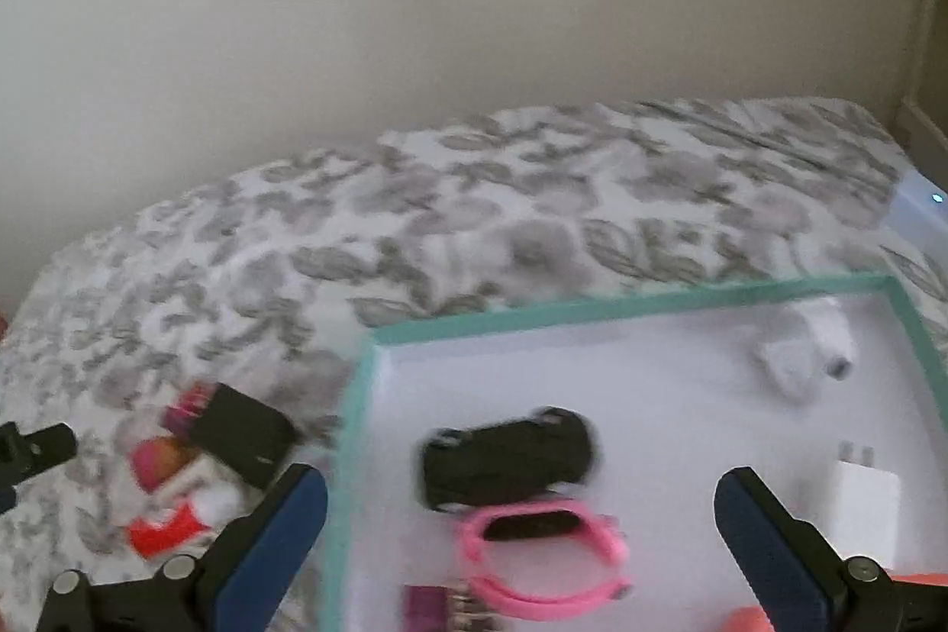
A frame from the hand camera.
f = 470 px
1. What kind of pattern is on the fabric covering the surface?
Flowers and leaves
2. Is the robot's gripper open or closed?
Open
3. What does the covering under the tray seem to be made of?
Fabric
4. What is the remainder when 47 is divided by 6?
The remainder is 5.
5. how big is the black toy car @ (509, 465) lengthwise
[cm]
7cm
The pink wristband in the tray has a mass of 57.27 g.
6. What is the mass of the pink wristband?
The pink wristband has a mass of 57.27 g.
